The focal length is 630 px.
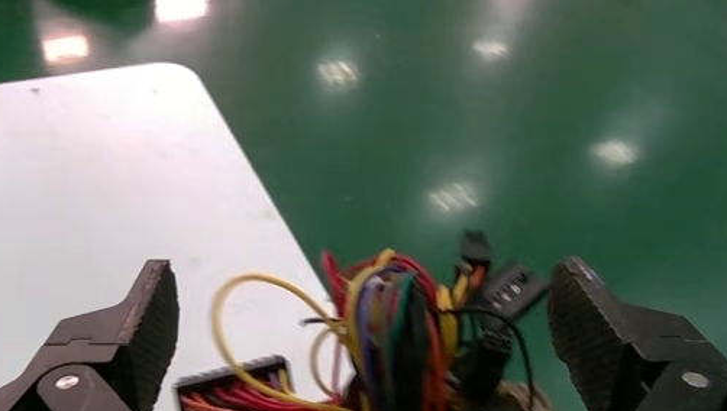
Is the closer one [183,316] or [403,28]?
[183,316]

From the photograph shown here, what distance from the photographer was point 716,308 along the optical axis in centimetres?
168.4

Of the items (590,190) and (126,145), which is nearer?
(126,145)

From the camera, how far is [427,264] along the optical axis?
5.357 ft

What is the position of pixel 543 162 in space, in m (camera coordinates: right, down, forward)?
(0.560, -0.130, 2.038)

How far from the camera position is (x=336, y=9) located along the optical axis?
8.441 feet

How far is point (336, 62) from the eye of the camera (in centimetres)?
228.2

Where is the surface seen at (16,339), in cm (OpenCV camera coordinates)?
(-28.5, 11.0, 49.2)

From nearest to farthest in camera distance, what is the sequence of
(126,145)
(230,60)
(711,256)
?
(126,145) < (711,256) < (230,60)

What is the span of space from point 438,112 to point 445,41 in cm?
49.8

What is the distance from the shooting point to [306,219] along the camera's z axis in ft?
5.506

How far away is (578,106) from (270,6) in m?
1.218

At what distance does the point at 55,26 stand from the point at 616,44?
217.8 cm

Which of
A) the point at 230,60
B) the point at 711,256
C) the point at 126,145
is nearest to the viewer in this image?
the point at 126,145

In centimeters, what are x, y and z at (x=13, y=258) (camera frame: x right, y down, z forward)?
(-32.1, 4.8, 55.4)

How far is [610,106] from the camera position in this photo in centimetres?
234.4

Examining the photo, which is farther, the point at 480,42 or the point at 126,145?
the point at 480,42

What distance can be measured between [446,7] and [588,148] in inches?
37.68

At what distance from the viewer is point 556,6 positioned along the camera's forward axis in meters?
2.899

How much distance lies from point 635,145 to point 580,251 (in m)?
0.623

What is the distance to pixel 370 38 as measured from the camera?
244.4 cm

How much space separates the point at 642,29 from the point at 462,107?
116.3 cm

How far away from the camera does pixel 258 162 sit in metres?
1.820
